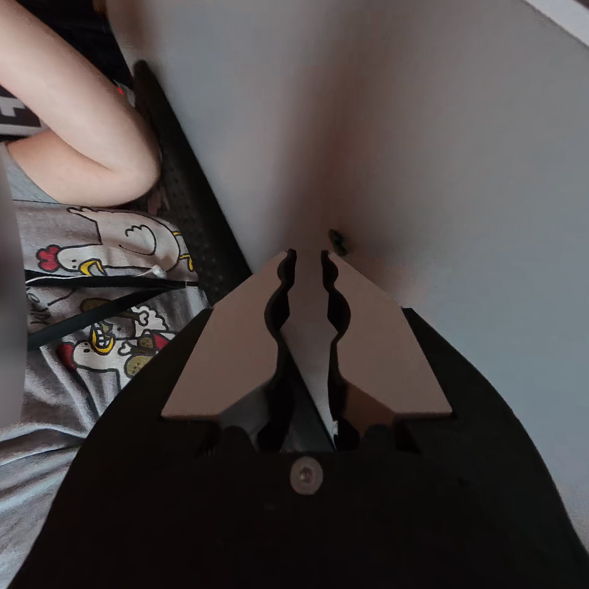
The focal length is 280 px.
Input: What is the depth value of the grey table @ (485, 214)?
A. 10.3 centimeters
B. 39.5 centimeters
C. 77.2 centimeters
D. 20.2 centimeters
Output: A
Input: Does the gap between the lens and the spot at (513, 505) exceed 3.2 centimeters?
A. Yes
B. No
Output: A
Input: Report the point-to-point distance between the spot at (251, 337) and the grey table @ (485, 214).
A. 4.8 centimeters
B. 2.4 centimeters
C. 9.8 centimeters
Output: C
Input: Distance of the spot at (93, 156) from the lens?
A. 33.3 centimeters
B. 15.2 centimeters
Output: A
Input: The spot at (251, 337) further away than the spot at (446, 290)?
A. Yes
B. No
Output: B
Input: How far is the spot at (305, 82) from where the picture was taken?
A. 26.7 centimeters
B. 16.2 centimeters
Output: B
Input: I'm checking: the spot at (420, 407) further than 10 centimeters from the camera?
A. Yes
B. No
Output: B
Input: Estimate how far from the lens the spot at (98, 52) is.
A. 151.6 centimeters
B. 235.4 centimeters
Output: B
